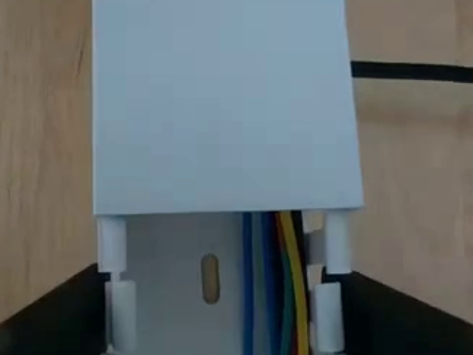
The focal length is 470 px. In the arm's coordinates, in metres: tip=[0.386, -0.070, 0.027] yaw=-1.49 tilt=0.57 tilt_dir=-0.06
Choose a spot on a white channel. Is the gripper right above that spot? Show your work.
White channel: pixel (217, 109)
Spot straight below the gripper: (215, 284)
Gap right in the picture: about -0.004 m
Gap up in the picture: about 0.032 m
Picture right, in the arm's axes = (cos(yaw), sin(yaw)) = (cos(-1.49), sin(-1.49)) = (0.081, -0.997)
Picture up, in the arm's axes = (-sin(yaw), cos(yaw)) = (0.997, 0.081)
Move = gap right * picture right + gap up * picture up = -0.004 * (0.081, -0.997) + 0.032 * (0.997, 0.081) = (0.032, 0.007) m
New position = tip + move = (0.386, -0.070) + (0.032, 0.007) = (0.418, -0.063) m
Distance to move = sqrt(0.032^2 + 0.007^2) = 0.033 m
Lined up (within 0.02 m)? 0.033 >= 0.02, so no
